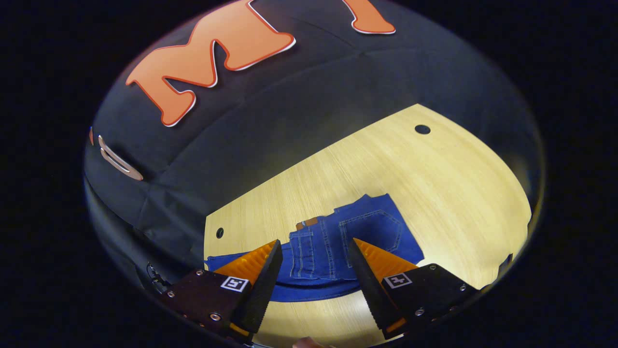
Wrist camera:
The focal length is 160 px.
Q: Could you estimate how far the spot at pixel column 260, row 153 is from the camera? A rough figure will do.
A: Approx. 419 mm
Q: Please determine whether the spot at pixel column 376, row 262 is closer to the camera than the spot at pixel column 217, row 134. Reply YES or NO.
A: YES
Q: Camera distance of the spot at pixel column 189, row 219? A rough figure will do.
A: Approx. 491 mm
